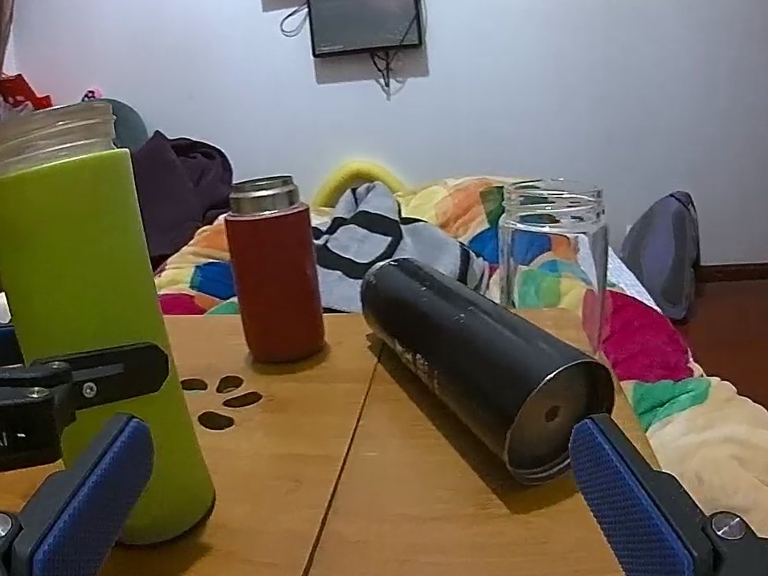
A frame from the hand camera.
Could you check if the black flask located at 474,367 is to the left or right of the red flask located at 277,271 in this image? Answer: right
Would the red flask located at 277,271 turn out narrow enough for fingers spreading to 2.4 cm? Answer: no
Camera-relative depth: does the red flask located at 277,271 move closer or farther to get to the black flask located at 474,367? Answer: closer
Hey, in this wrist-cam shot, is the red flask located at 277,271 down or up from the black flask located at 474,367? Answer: up
